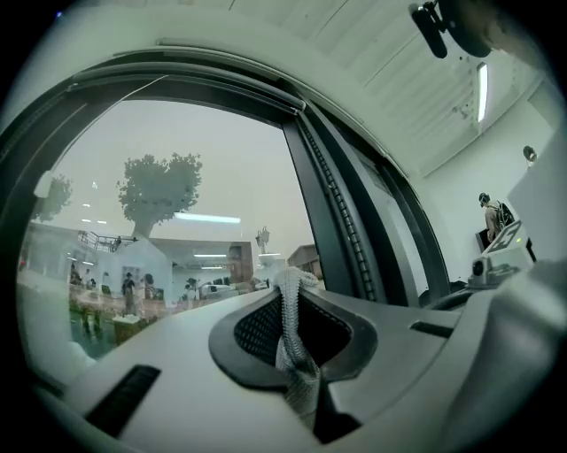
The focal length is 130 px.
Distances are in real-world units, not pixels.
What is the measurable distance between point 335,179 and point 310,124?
0.22m

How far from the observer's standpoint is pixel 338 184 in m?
0.23

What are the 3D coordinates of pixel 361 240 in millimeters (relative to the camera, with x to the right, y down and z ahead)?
(110, 23, 181)

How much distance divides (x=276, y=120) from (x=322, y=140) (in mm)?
218

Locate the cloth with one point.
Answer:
(294,340)

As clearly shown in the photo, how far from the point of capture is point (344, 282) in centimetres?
18.1

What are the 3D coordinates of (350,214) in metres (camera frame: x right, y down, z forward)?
(0.101, -0.016, 0.200)

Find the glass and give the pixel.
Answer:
[178, 195]

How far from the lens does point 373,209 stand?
19.1cm

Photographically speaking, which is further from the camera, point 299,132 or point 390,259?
point 299,132

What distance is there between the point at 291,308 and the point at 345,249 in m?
0.14

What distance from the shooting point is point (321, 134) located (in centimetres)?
29.2

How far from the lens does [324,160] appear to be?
0.824ft

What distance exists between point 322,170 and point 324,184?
34 millimetres

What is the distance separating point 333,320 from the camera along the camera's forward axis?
62 millimetres

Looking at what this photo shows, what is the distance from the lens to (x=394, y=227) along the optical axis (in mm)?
196

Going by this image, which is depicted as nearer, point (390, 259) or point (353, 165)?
point (390, 259)

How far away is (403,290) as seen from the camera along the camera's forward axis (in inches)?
5.44
